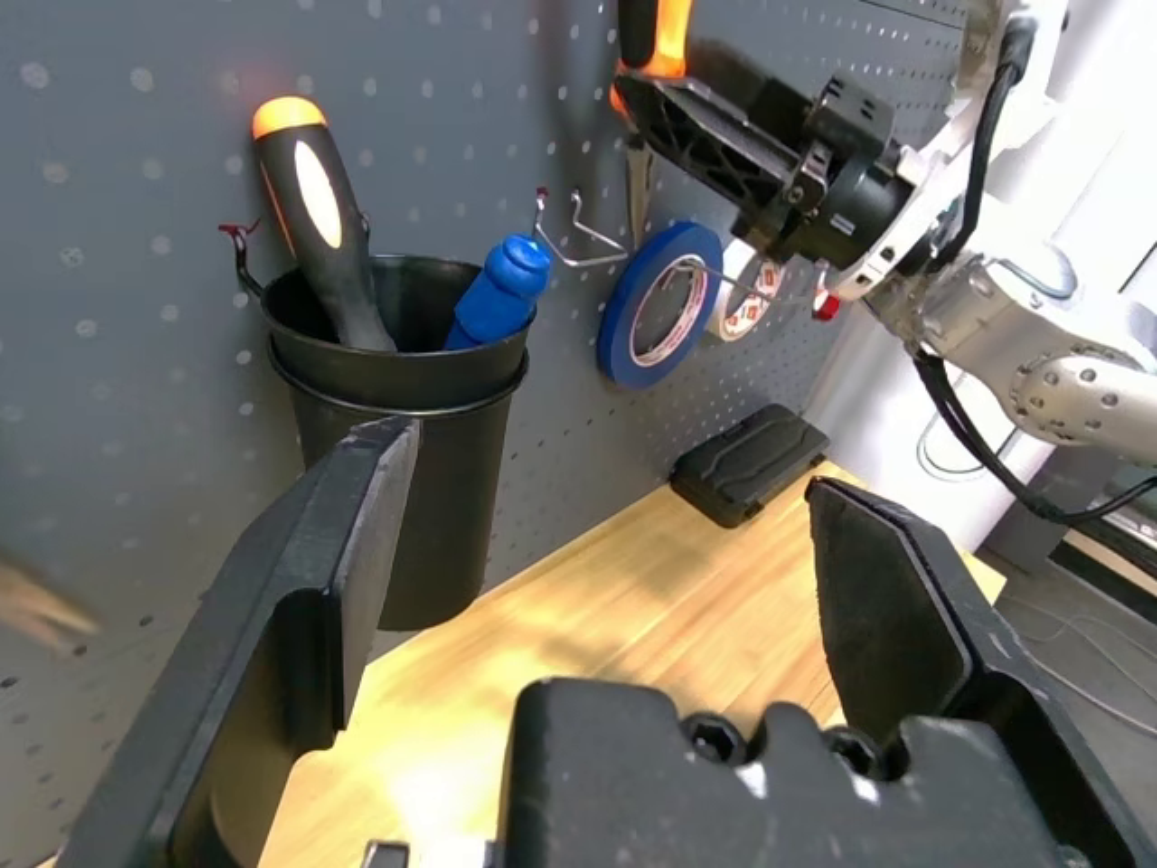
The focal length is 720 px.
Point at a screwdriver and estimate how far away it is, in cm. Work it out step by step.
Location: (308, 181)
Edge pixels: (287, 241), (361, 214)
Apparent size = √((361 - 287)² + (241 - 214)²) = 79 px
True size ≈ 2.4 cm
Depth = focal length · true size / apparent size = 720 · 2.4 / 79 = 21.9 cm
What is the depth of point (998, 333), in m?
0.332
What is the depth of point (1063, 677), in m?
1.350
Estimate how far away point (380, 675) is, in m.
0.479
